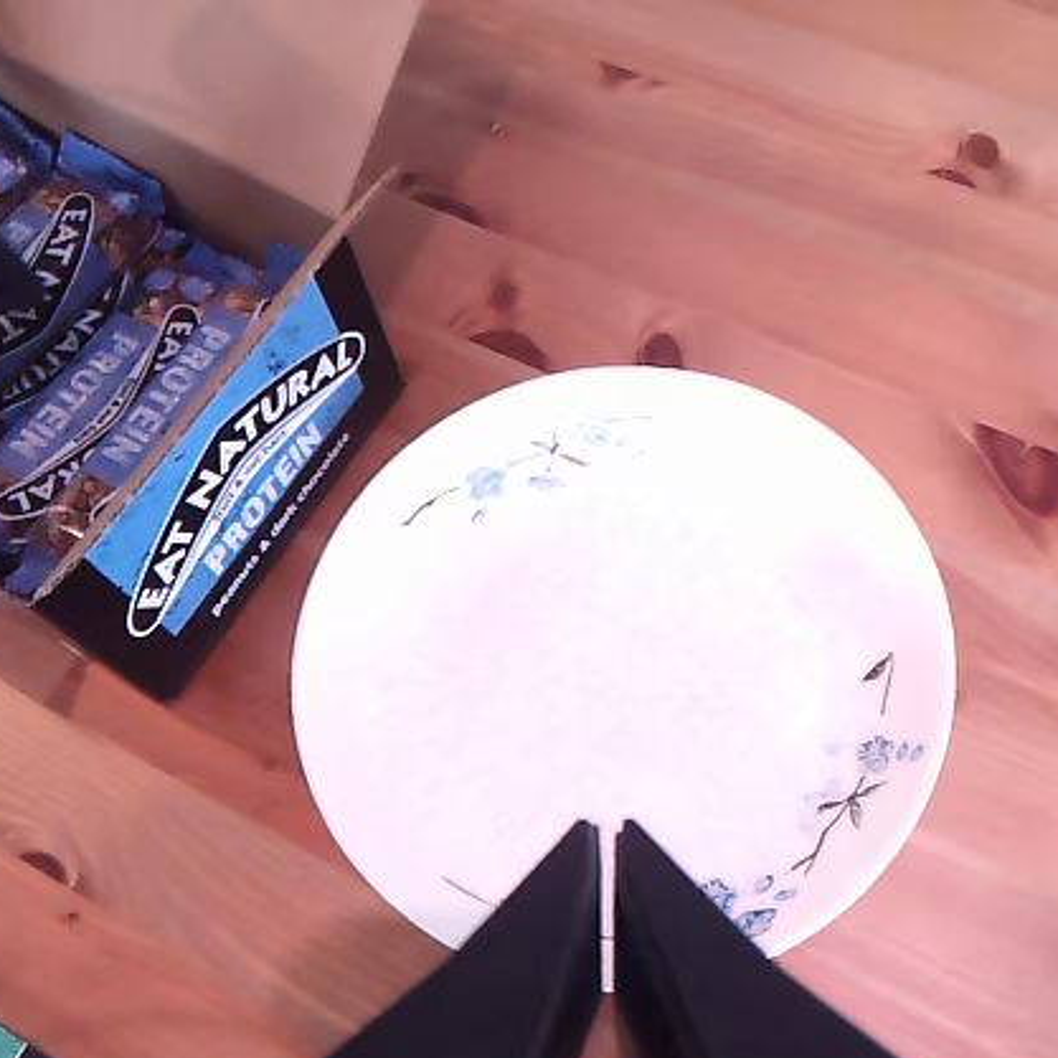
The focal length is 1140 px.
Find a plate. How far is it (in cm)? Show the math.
Location: (622, 635)
Edge pixels: (293, 651), (958, 666)
Apparent size = √((958 − 293)² + (666 − 651)²) = 665 px
Real size ≈ 19.4 cm
Depth = focal length × real size / apparent size = 1140 × 19.4 / 665 = 33.3 cm
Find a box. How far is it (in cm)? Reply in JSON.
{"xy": [242, 470], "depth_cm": 34.7}
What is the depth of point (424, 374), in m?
0.421
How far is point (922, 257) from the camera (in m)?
0.423
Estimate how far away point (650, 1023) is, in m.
0.098
